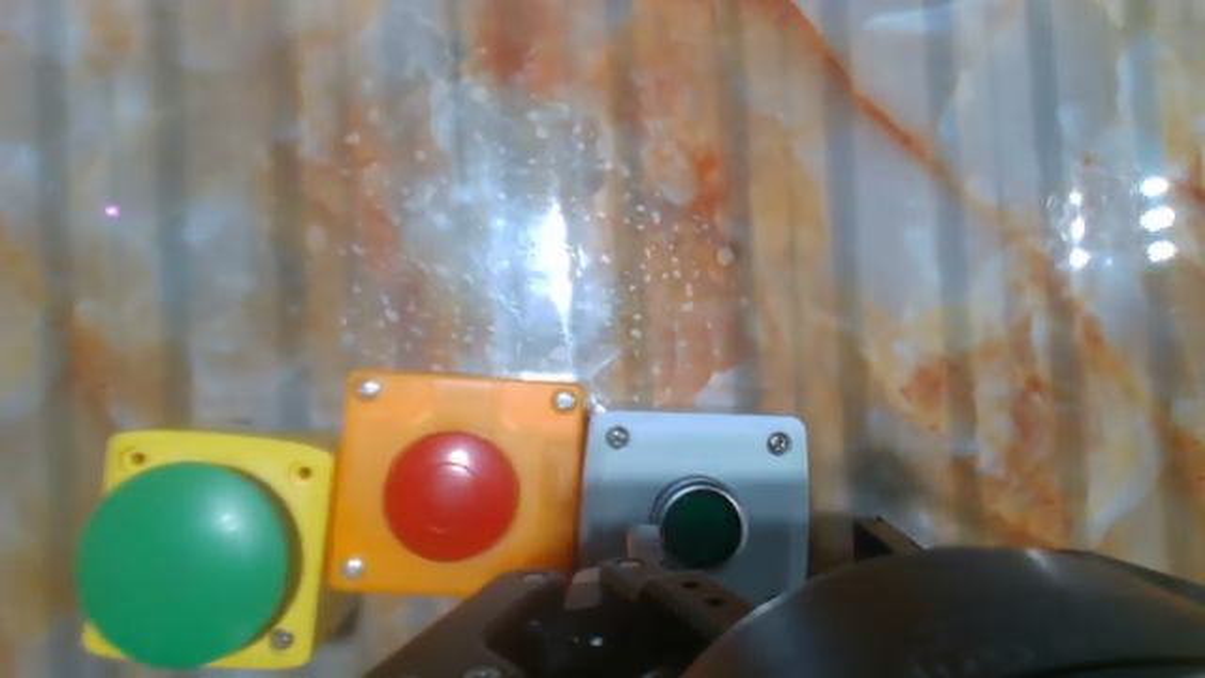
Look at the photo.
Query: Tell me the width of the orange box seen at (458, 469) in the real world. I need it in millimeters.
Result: 79 mm.
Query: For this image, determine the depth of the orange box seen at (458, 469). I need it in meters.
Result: 0.260 m.
